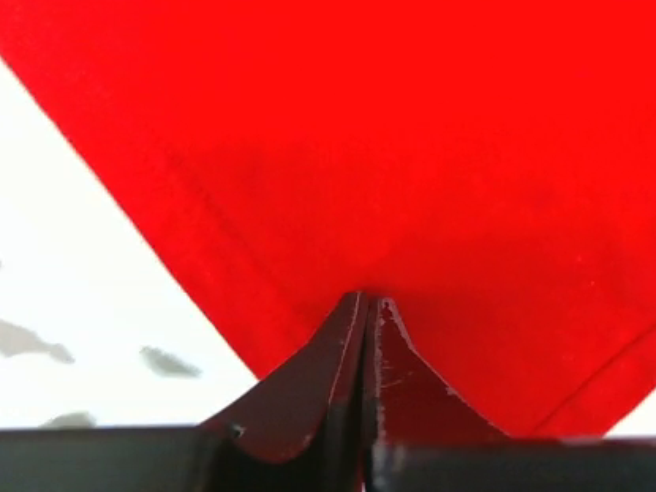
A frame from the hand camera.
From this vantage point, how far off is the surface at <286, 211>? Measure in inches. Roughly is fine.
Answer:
approx. 6in
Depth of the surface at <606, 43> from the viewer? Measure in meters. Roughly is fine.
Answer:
approx. 0.13m
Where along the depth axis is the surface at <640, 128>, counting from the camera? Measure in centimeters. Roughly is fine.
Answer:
approx. 13cm
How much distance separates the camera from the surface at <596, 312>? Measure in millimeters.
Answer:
approx. 145mm
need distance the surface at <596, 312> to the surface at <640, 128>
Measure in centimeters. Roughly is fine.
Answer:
approx. 5cm
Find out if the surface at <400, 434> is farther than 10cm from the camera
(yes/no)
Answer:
no
